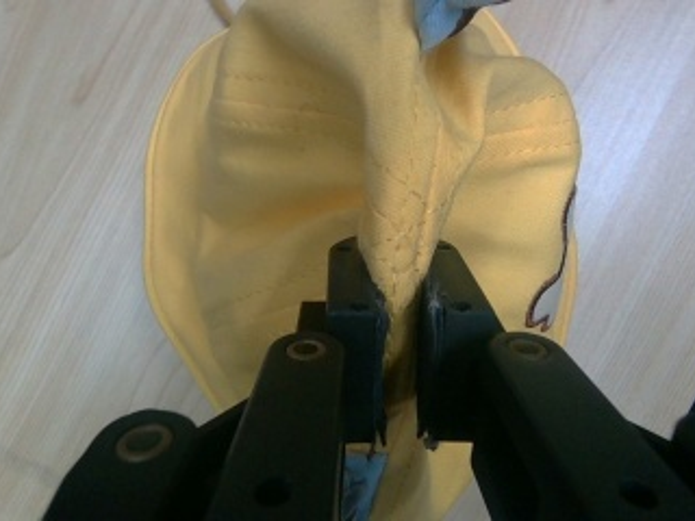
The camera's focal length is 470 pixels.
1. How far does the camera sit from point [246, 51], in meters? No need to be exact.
0.12 m
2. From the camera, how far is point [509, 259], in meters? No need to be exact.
0.13 m
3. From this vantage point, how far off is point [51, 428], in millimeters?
252 mm
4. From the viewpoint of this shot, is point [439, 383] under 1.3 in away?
no
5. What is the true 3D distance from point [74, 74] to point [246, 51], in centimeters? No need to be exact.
18 cm
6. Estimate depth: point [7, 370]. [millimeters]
253 mm
